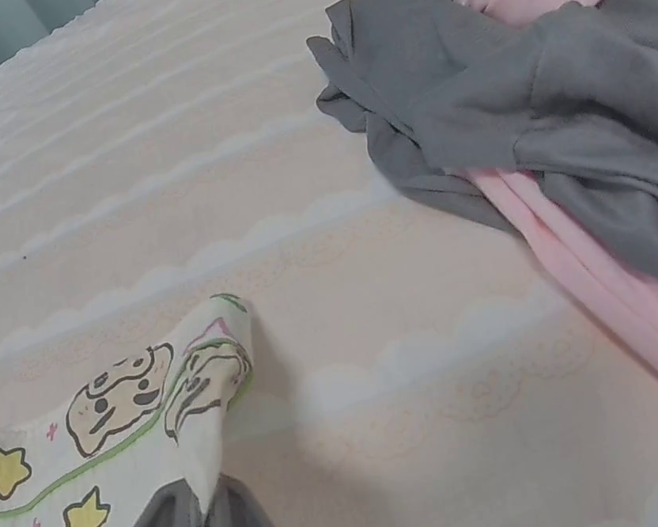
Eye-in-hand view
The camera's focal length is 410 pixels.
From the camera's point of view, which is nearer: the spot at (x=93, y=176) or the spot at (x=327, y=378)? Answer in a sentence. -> From the camera's viewpoint, the closer of the spot at (x=93, y=176) and the spot at (x=327, y=378) is the spot at (x=327, y=378).
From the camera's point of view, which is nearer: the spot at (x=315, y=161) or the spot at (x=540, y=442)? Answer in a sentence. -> From the camera's viewpoint, the closer of the spot at (x=315, y=161) and the spot at (x=540, y=442) is the spot at (x=540, y=442).
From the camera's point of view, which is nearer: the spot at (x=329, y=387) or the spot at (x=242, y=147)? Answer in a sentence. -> From the camera's viewpoint, the closer of the spot at (x=329, y=387) and the spot at (x=242, y=147) is the spot at (x=329, y=387).
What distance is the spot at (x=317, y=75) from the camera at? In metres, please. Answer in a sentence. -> From the viewpoint of this photo, the spot at (x=317, y=75) is 0.259 m away.
